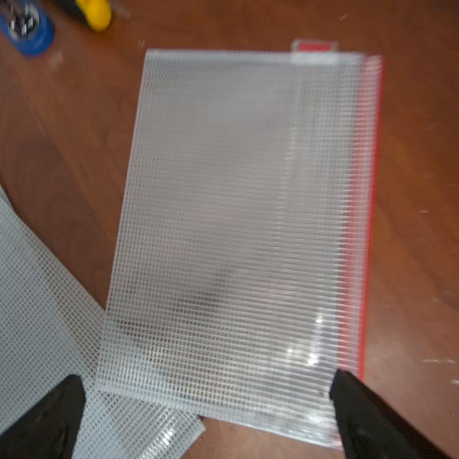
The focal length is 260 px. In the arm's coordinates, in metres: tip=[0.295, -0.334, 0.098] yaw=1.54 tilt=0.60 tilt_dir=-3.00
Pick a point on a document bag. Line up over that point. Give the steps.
Document bag: pixel (239, 222)
Going straight down, the gripper lands at: (227, 325)
Gap right in the image ~ 0.010 m
Gap up in the image ~ 0.067 m
Image right, in the arm's axes = (cos(yaw), sin(yaw)) = (cos(1.54), sin(1.54)) = (0.031, 1.000)
Image up, in the arm's axes = (-sin(yaw), cos(yaw)) = (-1.000, 0.031)
Move = gap right * image right + gap up * image up = 0.010 * (0.031, 1.000) + 0.067 * (-1.000, 0.031) = (-0.067, 0.012) m
Target = tip + move = (0.295, -0.334) + (-0.067, 0.012) = (0.228, -0.322) m
Distance to move = sqrt((-0.067)**2 + 0.012**2) = 0.068 m
Lined up before moving (within 0.02 m)? 0.068 >= 0.02, so no
